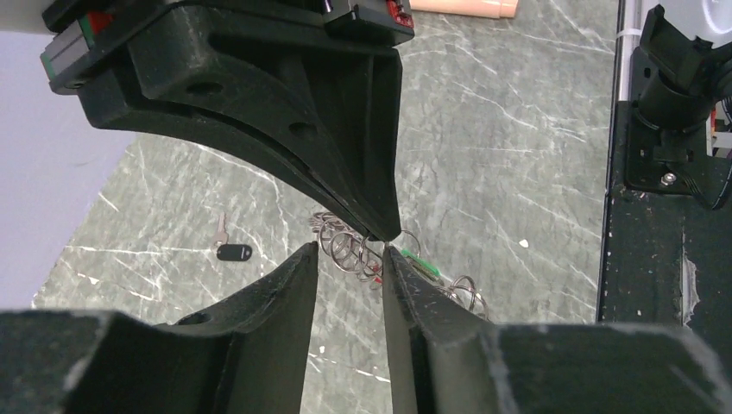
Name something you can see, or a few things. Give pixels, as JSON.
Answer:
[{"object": "green tag", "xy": [421, 261]}]

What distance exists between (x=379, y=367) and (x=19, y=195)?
530mm

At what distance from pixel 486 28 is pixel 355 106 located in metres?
0.495

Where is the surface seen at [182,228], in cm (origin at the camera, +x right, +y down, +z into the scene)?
(-25.6, 2.8, 52.0)

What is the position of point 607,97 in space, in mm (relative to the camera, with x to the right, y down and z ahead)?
(293, -135, 447)

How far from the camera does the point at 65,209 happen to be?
0.554 m

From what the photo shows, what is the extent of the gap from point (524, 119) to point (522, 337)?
48.3cm

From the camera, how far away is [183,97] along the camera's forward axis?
8.5cm

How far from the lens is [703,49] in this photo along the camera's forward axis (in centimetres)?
28.9

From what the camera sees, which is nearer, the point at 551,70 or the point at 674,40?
the point at 674,40

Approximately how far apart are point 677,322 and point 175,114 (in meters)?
0.424

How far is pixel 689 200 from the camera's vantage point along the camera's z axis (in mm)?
370

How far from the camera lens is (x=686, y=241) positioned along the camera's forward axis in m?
0.355

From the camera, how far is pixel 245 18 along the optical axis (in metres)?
0.083

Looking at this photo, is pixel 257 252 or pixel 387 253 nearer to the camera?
pixel 387 253

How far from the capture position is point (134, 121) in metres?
0.095

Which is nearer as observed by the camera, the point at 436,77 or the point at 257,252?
the point at 257,252

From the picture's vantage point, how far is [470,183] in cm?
44.2
